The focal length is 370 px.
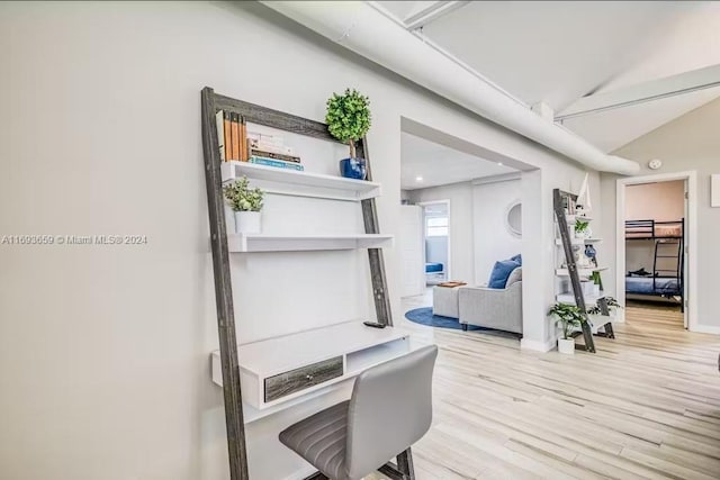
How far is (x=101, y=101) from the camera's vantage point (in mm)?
1306

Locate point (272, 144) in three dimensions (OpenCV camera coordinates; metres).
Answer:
(-0.39, -0.43, 1.66)

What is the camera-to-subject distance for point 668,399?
2.87 metres

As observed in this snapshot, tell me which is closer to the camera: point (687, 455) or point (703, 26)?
point (703, 26)

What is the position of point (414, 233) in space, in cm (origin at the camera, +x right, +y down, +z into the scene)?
(124, -15, 843)

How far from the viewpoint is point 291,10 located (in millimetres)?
1429

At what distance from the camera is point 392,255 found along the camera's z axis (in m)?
2.34

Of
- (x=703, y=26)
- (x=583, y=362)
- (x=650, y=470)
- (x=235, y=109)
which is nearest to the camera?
(x=703, y=26)

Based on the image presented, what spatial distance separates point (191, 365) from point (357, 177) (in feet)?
3.74

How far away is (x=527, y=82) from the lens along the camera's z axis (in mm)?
2217

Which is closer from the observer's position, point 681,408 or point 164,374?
point 164,374

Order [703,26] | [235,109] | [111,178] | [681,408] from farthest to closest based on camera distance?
1. [681,408]
2. [235,109]
3. [111,178]
4. [703,26]

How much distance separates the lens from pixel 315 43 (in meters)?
1.94

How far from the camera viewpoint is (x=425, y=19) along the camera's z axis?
1.19 m

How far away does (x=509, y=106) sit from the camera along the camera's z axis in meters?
2.55

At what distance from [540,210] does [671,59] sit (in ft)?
9.32

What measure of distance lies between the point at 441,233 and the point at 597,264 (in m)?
5.61

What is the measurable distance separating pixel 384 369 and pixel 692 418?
105 inches

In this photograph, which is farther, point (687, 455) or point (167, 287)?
point (687, 455)

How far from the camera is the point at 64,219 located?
1239 mm

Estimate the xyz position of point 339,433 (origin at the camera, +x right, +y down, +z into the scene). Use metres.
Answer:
(-0.08, 0.78, 1.49)

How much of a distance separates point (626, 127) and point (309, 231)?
4.83 metres

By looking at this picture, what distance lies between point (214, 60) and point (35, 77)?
2.05 ft
